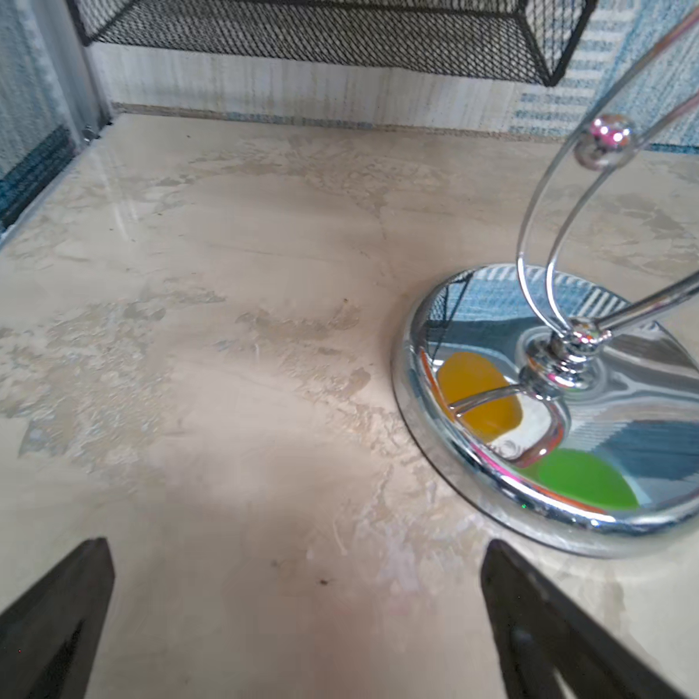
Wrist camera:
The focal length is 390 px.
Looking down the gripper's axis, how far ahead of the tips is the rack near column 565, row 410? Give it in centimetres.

7.6

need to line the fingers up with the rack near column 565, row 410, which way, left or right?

right

